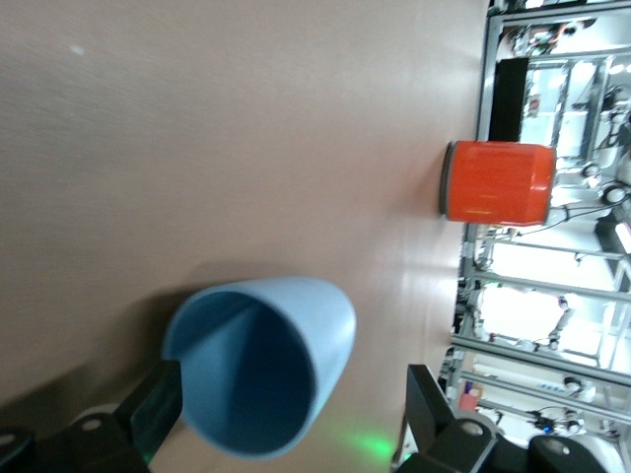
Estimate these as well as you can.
How much is the distance from the point at column 28, row 147 to the cup near column 259, row 367?
(a) 3.8 centimeters (b) 7.7 centimeters (c) 15.4 centimeters (d) 30.8 centimeters
c
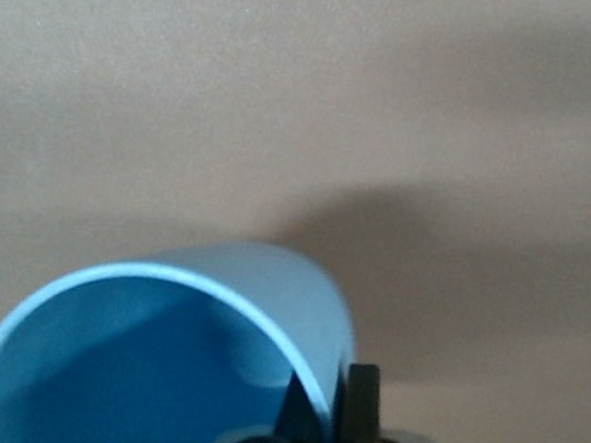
How much is the distance from the point at column 500, row 255 to the light-blue cup near column 149, row 385?
(a) 20.2 centimeters (b) 12.7 centimeters
b
